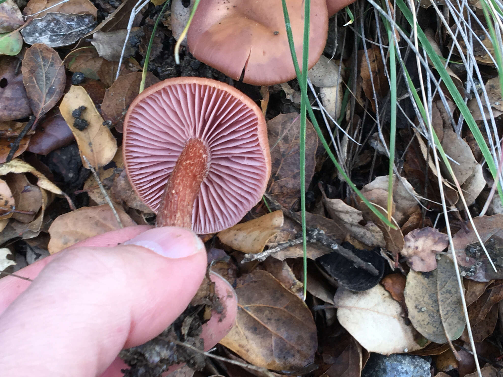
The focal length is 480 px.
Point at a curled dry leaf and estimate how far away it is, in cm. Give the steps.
Location: (271, 325)
Endpoints: (242, 276), (297, 370)
Size in pixels = √((297 − 242)² + (370 − 276)²) = 109 px
Physical size ≈ 2.7 cm
Distance = focal length × physical size / size in pixels = 480 × 2.7 / 109 = 11.9 cm
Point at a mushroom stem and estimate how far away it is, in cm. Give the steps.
Location: (184, 185)
Endpoints: (169, 225), (200, 140)
Size in pixels = √((200 − 169)² + (225 − 140)²) = 90 px
Physical size ≈ 2.2 cm
Distance = focal length × physical size / size in pixels = 480 × 2.2 / 90 = 11.7 cm
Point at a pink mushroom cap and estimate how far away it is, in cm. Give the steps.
Location: (207, 125)
Endpoints: (138, 96), (260, 199)
Size in pixels = √((260 − 138)² + (199 − 96)²) = 160 px
Physical size ≈ 4.1 cm
Distance = focal length × physical size / size in pixels = 480 × 4.1 / 160 = 12.3 cm
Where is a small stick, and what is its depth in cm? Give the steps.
Location: (103, 191)
Endpoints: (83, 154), (122, 227)
Size in pixels = √((122 − 83)² + (227 − 154)²) = 83 px
Physical size ≈ 2.2 cm
Distance = focal length × physical size / size in pixels = 480 × 2.2 / 83 = 12.7 cm
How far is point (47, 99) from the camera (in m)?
0.130
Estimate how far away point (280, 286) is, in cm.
11.7
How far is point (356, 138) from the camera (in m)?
0.135
